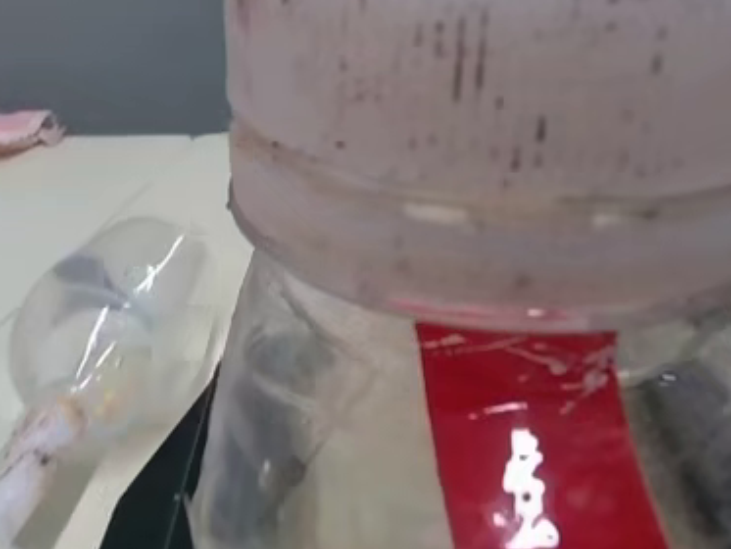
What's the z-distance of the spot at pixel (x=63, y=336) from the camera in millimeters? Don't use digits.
three hundred millimetres

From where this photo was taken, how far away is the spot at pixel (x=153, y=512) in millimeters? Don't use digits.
sixty-seven millimetres

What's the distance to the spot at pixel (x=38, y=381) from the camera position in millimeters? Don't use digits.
two hundred ninety-three millimetres

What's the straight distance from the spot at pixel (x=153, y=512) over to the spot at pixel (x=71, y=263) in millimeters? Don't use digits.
two hundred seventy-seven millimetres

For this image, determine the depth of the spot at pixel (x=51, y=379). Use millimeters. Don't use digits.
two hundred ninety-four millimetres

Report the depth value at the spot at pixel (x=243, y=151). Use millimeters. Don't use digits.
sixty-two millimetres

